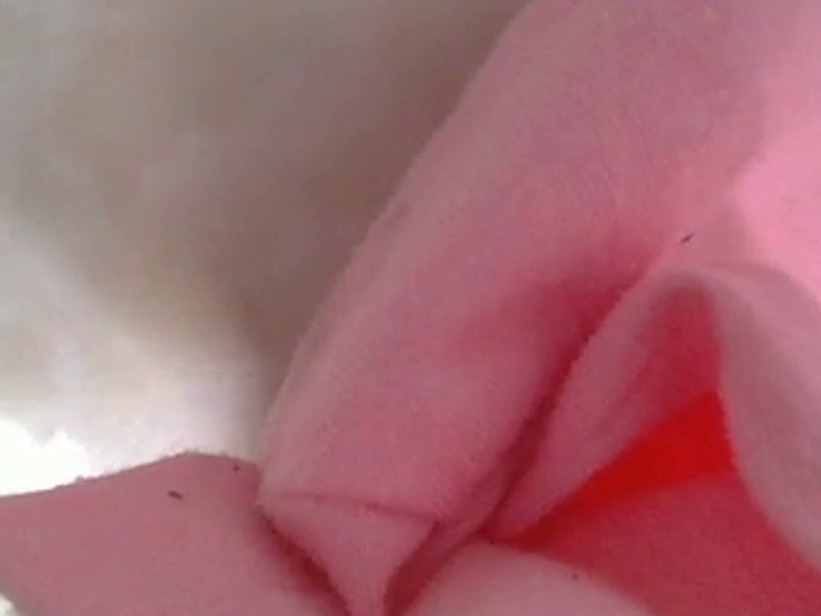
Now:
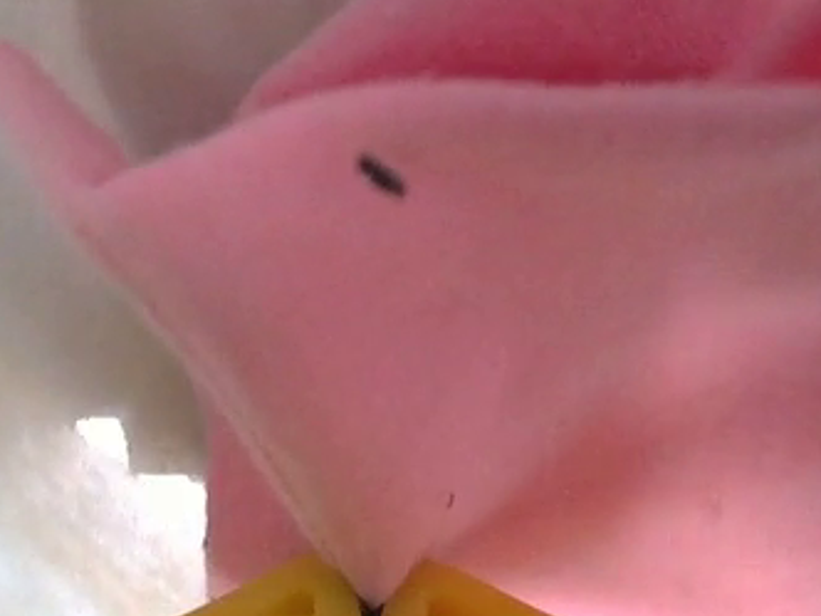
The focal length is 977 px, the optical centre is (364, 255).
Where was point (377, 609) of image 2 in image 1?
on the gripper
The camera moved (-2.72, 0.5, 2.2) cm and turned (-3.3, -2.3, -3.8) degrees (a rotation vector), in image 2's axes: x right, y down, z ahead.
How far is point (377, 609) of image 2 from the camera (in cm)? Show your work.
Match in image 1: it moves with the camera, so can't triangulate
Depth ≈ 8.1 cm
